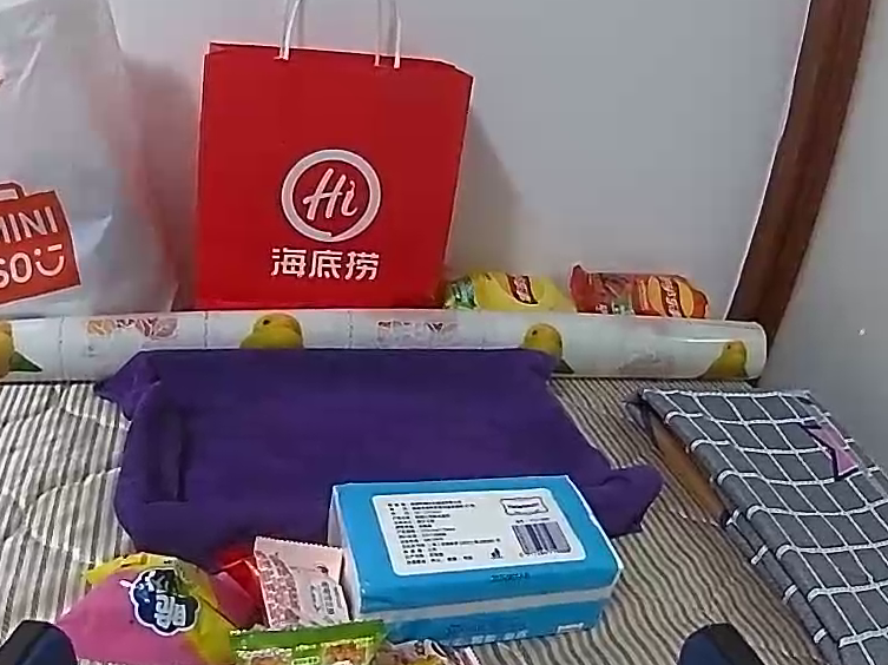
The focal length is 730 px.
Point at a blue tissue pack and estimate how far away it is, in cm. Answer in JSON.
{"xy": [505, 558], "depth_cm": 38.8}
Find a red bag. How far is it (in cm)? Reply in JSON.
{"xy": [328, 153], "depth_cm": 57.6}
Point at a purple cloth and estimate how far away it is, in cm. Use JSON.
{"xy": [243, 440], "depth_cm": 54.2}
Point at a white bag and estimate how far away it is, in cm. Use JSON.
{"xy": [0, 147], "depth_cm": 47.5}
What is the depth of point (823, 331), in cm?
78.2
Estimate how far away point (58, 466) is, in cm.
49.3
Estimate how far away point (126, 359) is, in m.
0.57
